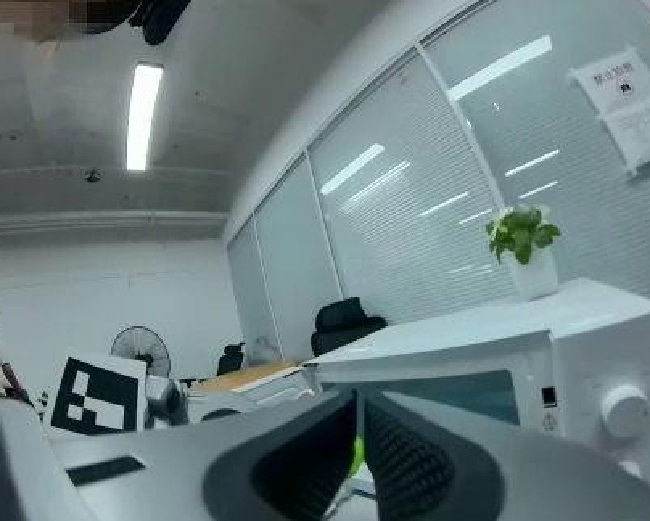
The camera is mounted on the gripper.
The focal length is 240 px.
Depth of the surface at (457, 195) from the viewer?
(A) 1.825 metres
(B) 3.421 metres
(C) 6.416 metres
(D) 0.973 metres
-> D
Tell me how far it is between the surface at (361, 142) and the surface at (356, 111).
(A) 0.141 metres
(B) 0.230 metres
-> B
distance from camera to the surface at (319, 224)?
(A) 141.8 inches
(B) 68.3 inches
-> B
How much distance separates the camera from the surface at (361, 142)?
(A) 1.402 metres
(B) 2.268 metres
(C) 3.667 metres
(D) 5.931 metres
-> A
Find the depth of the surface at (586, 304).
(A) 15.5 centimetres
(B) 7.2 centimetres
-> A
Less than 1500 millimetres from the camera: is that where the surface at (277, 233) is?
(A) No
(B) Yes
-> A
